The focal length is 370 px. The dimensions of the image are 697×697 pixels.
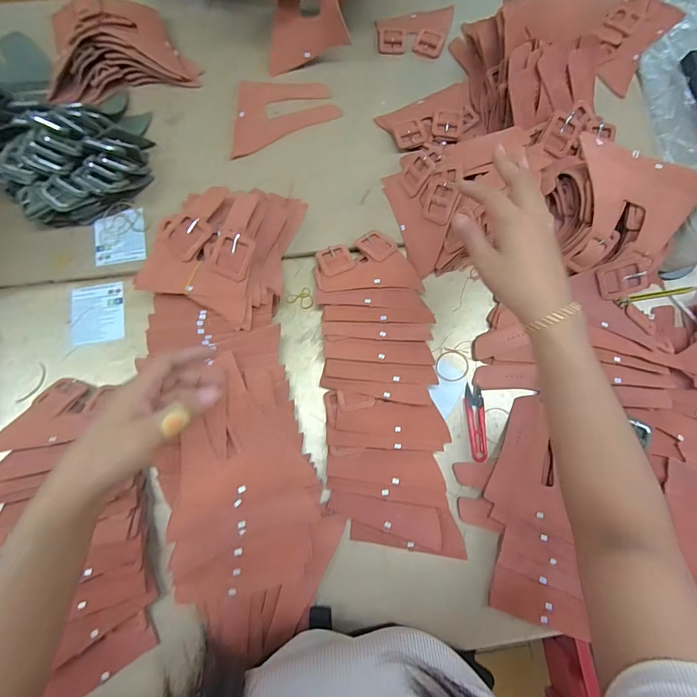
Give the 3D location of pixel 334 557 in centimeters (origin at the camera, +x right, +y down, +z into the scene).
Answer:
(-1.7, 25.5, 44.8)

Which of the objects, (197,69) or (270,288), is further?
(197,69)

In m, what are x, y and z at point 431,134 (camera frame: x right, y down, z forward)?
(0.129, -0.331, 0.569)

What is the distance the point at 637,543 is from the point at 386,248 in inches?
16.33

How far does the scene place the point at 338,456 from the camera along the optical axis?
0.46 metres

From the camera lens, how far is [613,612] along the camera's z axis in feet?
0.91

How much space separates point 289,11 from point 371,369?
553mm

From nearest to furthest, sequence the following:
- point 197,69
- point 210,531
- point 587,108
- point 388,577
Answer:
point 210,531, point 388,577, point 587,108, point 197,69

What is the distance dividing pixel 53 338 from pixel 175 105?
0.41m

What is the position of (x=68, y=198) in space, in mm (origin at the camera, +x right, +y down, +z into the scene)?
(-373, -200, 490)

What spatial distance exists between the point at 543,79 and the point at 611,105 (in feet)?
0.60

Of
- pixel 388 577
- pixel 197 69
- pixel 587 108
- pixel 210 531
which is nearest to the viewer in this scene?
pixel 210 531

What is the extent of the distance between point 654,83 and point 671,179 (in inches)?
12.05

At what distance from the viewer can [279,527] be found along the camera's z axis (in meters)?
0.42

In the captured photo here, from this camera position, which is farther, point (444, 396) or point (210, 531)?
point (444, 396)

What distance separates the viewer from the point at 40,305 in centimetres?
51.3

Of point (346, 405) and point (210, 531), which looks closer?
point (210, 531)

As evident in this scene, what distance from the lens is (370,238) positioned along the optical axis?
53.6 centimetres

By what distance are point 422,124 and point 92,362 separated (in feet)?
1.95

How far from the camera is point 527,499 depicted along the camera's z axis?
0.46 meters

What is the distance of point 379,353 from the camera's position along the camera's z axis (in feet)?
1.59

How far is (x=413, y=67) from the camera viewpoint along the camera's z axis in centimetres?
61.0

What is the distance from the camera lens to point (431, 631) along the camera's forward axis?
0.45 meters
